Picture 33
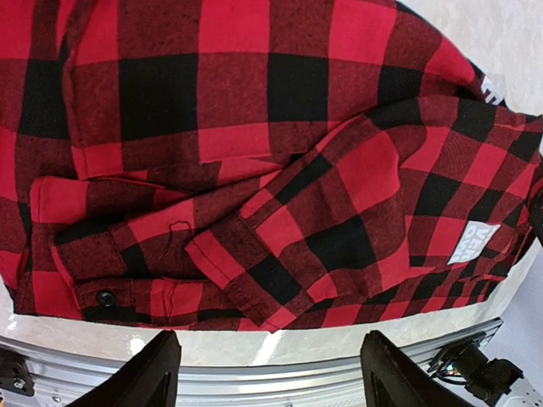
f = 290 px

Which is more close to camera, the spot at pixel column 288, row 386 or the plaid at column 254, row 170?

plaid at column 254, row 170

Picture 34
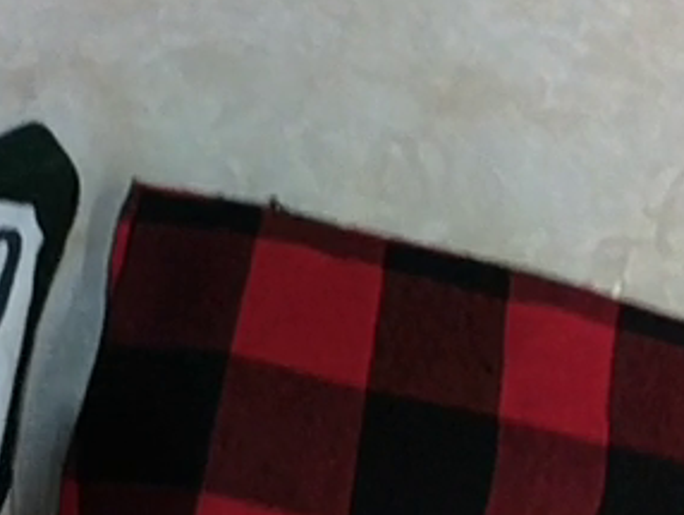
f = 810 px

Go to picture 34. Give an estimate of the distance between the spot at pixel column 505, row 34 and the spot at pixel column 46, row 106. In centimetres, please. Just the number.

15.5

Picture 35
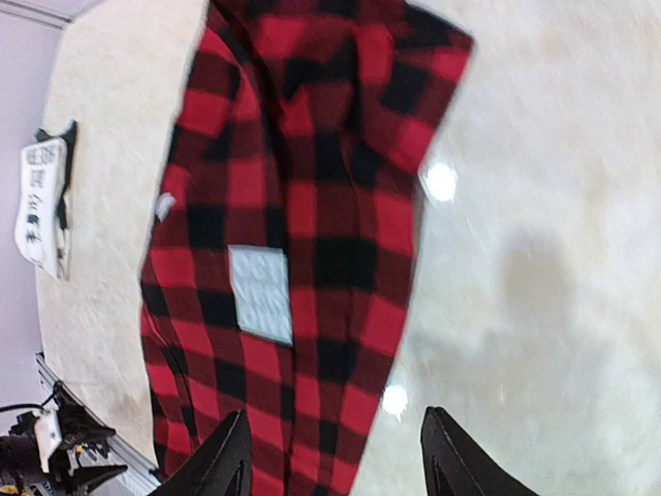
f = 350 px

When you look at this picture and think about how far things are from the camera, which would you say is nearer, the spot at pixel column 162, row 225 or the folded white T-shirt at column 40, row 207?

spot at pixel column 162, row 225

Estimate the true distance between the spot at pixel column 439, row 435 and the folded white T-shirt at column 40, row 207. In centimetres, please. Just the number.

61.6

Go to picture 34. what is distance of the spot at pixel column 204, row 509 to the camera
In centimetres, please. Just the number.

19.1

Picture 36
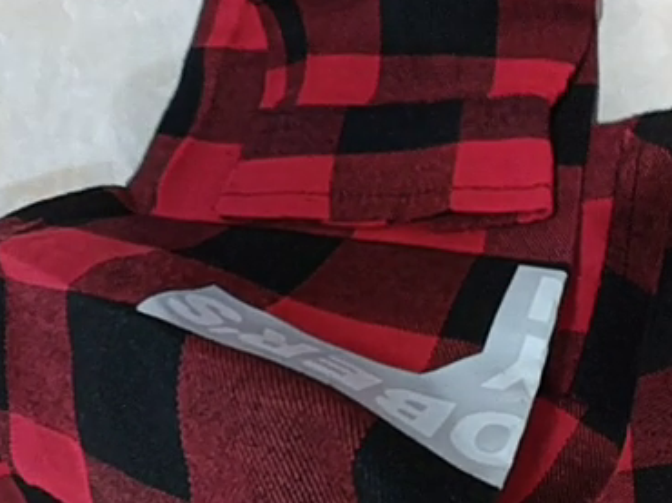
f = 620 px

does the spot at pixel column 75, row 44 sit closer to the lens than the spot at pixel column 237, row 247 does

no

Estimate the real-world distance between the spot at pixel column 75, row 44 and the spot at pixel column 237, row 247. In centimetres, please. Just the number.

13.9

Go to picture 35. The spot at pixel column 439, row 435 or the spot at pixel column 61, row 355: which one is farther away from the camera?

spot at pixel column 61, row 355

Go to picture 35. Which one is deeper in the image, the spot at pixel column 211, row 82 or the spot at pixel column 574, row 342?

spot at pixel column 211, row 82

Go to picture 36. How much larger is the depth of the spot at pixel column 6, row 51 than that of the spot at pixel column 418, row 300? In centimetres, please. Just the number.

10.0

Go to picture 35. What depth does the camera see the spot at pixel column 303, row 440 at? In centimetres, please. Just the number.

27.7

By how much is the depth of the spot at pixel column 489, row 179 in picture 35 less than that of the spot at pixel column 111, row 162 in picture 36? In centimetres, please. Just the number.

3.8

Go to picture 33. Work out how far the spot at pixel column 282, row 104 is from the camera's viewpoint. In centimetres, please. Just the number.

15.4

